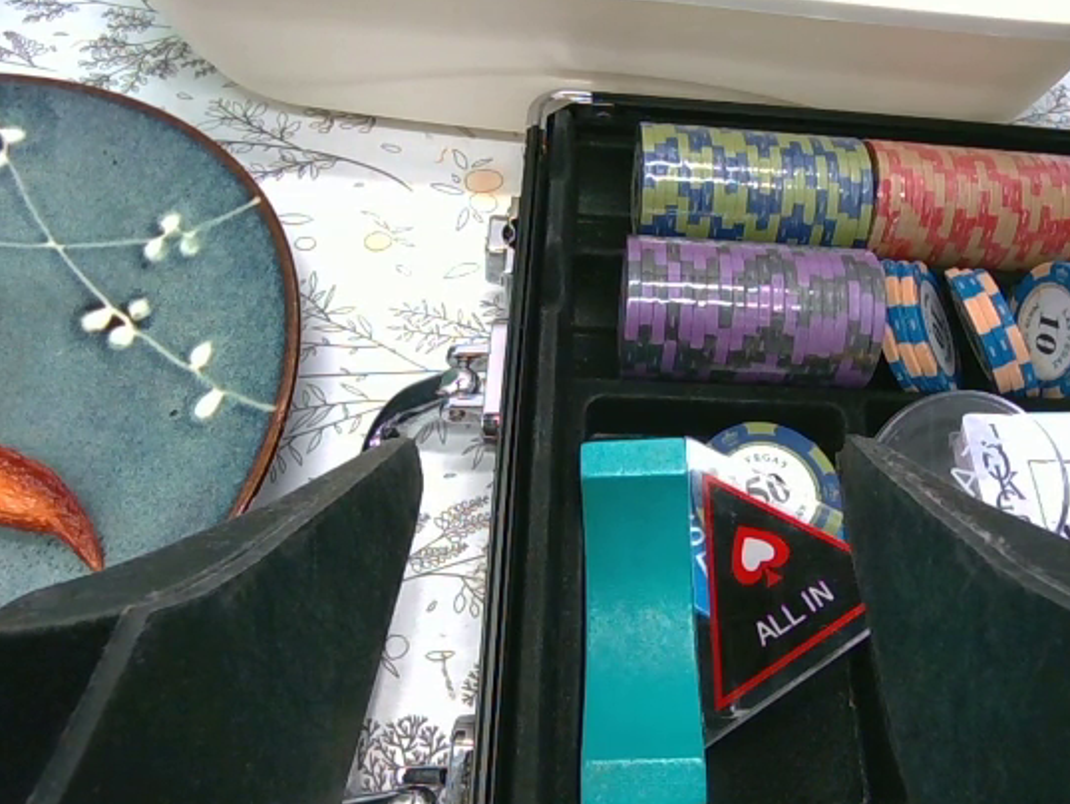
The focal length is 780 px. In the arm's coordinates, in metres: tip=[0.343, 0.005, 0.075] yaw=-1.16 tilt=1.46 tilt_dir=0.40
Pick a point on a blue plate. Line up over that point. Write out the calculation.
Blue plate: at (154, 412)
Spot straight below the gripper: (614, 521)
Offset right in the picture ≈ -0.118 m
Offset up in the picture ≈ 0.030 m
Picture right, in the arm's axes = (cos(yaw), sin(yaw)) = (cos(-1.16), sin(-1.16)) = (0.399, -0.917)
Picture up, in the arm's axes = (-sin(yaw), cos(yaw)) = (0.917, 0.399)
Move = offset right × picture right + offset up × picture up = -0.118 × (0.399, -0.917) + 0.030 × (0.917, 0.399) = (-0.020, 0.120) m
Goal = tip + move = (0.343, 0.005) + (-0.020, 0.120) = (0.323, 0.125) m
Length of the move = √((-0.020)² + 0.120²) = 0.122 m
Already lined up (within 0.02 m)? 0.122 ≥ 0.02, so no
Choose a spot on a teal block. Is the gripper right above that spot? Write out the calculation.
Teal block: at (641, 711)
Spot straight below the gripper: (614, 521)
Offset right in the picture ≈ 0.007 m
Offset up in the picture ≈ -0.039 m
Picture right, in the arm's axes = (cos(yaw), sin(yaw)) = (cos(-1.16), sin(-1.16)) = (0.399, -0.917)
Picture up, in the arm's axes = (-sin(yaw), cos(yaw)) = (0.917, 0.399)
Move = offset right × picture right + offset up × picture up = 0.007 × (0.399, -0.917) + (-0.039) × (0.917, 0.399) = (-0.033, -0.022) m
Goal = tip + move = (0.343, 0.005) + (-0.033, -0.022) = (0.310, -0.017) m
Length of the move = √((-0.033)² + (-0.022)²) = 0.040 m
Lined up (within 0.02 m)? 0.040 ≥ 0.02, so no
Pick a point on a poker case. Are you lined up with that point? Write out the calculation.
Poker case: at (814, 761)
Spot straight below the gripper: (614, 521)
Offset right in the picture ≈ 0.048 m
Offset up in the picture ≈ -0.046 m
Picture right, in the arm's axes = (cos(yaw), sin(yaw)) = (cos(-1.16), sin(-1.16)) = (0.399, -0.917)
Picture up, in the arm's axes = (-sin(yaw), cos(yaw)) = (0.917, 0.399)
Move = offset right × picture right + offset up × picture up = 0.048 × (0.399, -0.917) + (-0.046) × (0.917, 0.399) = (-0.023, -0.062) m
Goal = tip + move = (0.343, 0.005) + (-0.023, -0.062) = (0.320, -0.057) m
Length of the move = √((-0.023)² + (-0.062)²) = 0.066 m
Lined up (within 0.02 m)? 0.066 ≥ 0.02, so no
